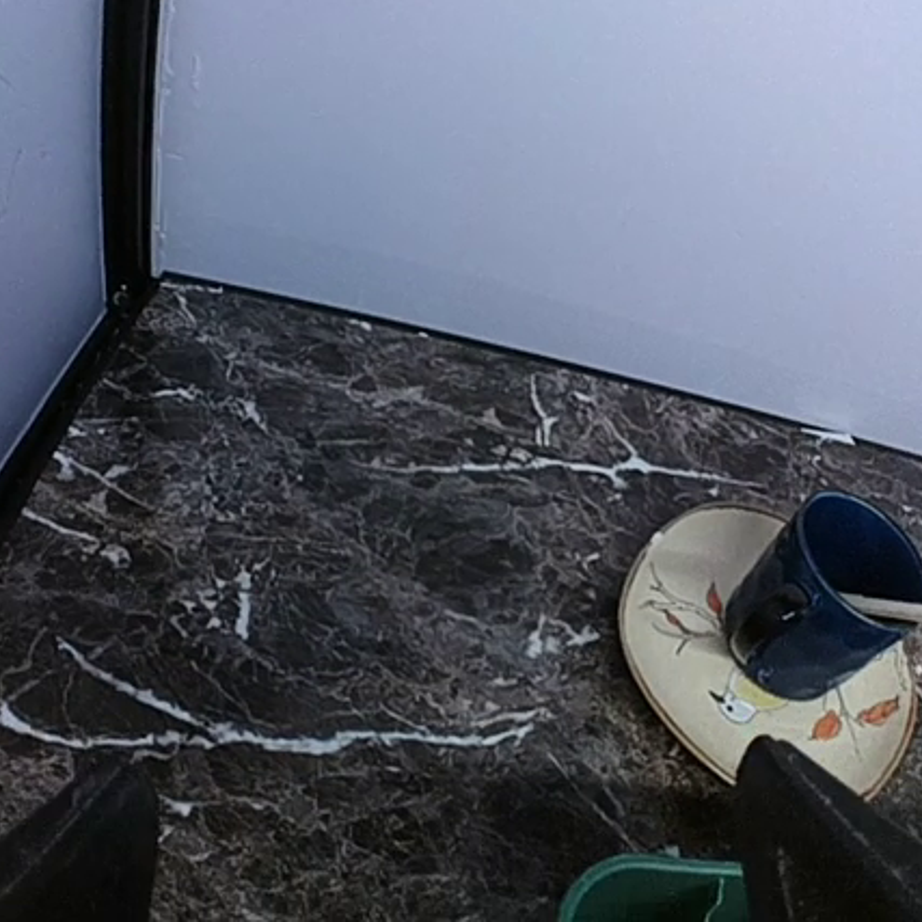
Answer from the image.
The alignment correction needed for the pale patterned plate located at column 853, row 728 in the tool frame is 234 mm right and 218 mm down.
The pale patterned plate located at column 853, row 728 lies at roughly 343 mm from the camera.
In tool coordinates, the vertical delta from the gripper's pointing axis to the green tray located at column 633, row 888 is 156 mm down.
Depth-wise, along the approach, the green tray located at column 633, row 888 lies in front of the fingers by 67 mm.
